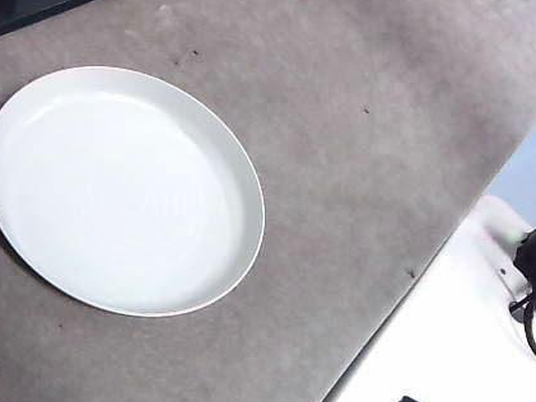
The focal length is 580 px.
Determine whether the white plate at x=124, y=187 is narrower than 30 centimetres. Yes.
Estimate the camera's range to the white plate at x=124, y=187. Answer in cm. 38.7 centimetres.
